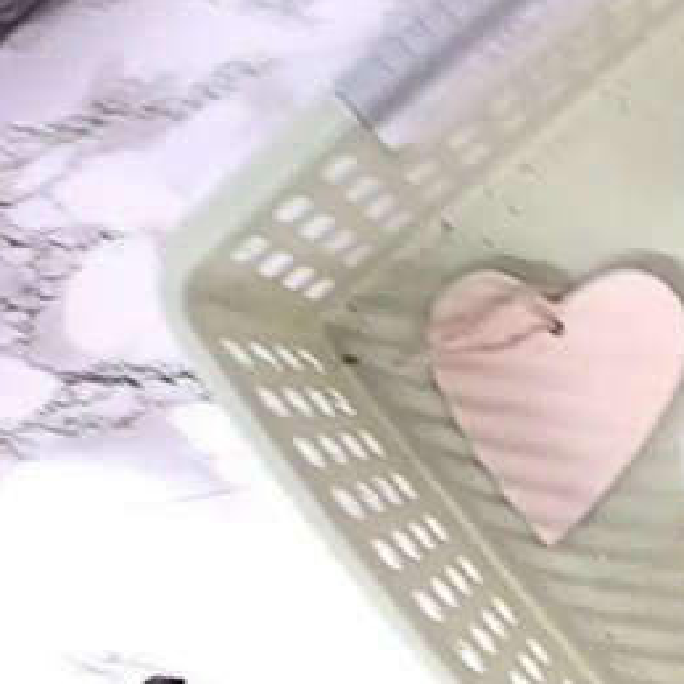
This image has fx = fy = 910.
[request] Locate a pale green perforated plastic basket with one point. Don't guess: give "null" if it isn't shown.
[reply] [384, 508]
